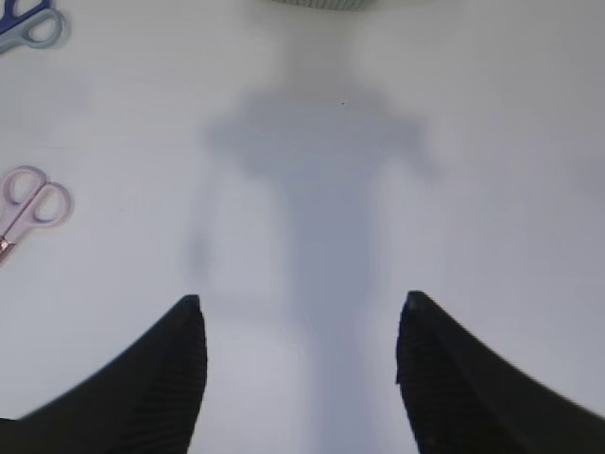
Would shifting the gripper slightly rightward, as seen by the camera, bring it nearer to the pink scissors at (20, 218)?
no
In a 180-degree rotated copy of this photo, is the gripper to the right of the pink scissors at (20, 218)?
no
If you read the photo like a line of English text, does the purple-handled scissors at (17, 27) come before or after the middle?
before
